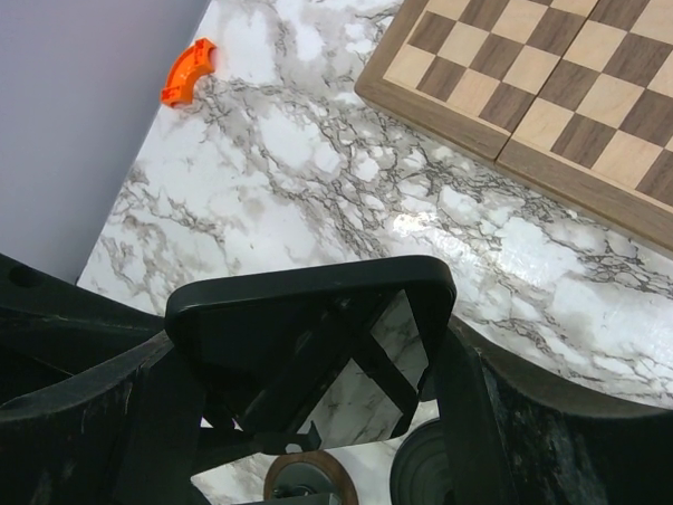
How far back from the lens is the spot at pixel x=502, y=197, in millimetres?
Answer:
342 millimetres
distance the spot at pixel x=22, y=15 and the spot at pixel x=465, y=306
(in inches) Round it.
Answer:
19 inches
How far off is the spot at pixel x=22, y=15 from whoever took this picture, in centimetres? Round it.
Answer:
43 centimetres
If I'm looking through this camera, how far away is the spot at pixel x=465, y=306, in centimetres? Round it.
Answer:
34 centimetres
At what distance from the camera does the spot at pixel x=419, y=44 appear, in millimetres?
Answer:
363 millimetres
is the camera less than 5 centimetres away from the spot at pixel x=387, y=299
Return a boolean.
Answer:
false
